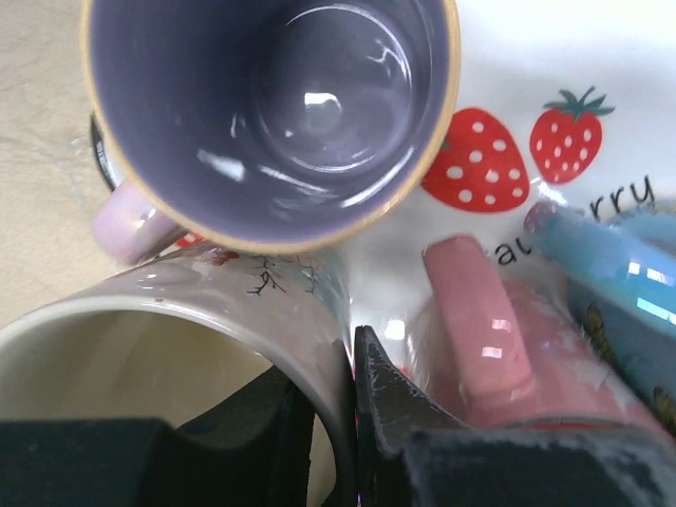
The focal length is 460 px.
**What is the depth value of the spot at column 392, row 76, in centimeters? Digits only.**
19.7

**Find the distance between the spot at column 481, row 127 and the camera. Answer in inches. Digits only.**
8.1

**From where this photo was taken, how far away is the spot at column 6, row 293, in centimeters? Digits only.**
27.4

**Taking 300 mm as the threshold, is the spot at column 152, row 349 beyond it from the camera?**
nope

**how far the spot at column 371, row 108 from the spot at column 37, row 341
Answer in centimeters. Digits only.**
15.5

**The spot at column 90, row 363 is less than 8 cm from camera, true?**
nope

